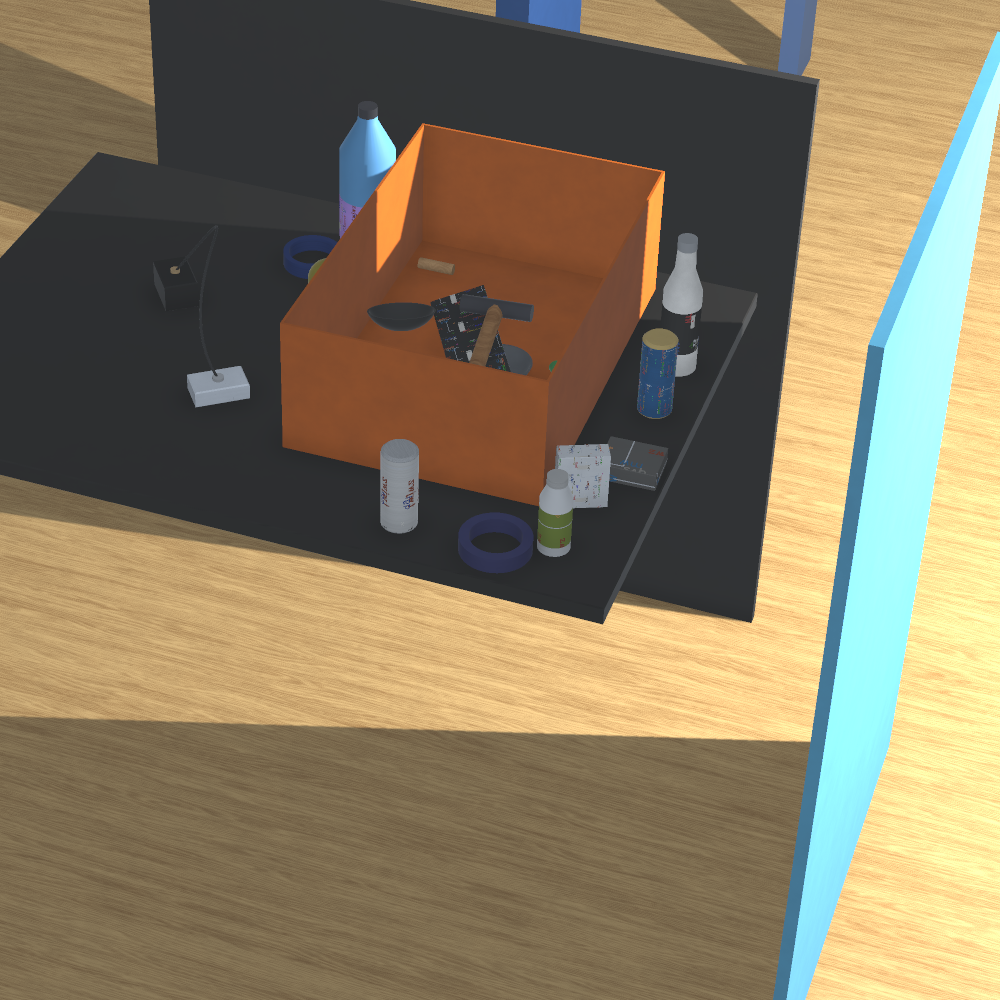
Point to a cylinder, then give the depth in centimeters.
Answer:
(436, 266), 420.8 centimeters

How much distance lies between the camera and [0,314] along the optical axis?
13.422 ft

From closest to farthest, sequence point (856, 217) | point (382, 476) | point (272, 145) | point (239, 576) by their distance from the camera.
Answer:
point (382, 476)
point (272, 145)
point (239, 576)
point (856, 217)

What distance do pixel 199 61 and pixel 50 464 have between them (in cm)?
109.6

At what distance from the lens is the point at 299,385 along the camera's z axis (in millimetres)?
3767

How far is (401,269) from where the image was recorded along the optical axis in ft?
13.827

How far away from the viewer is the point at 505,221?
421.7cm

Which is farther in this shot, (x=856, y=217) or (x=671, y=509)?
(x=856, y=217)

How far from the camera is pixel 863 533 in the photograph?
343.3 centimetres

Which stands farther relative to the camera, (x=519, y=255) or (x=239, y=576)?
(x=239, y=576)

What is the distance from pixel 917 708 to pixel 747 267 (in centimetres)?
89.8

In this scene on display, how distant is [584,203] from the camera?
4148mm

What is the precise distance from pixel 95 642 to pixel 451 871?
87.0cm

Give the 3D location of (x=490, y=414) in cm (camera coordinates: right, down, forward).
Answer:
(-1.3, -12.0, 368.6)

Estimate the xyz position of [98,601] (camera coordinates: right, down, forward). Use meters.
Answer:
(-0.757, 0.191, 4.939)

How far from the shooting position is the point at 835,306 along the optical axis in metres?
5.803

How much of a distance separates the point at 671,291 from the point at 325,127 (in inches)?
37.00

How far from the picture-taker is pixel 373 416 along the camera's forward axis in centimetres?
375.7
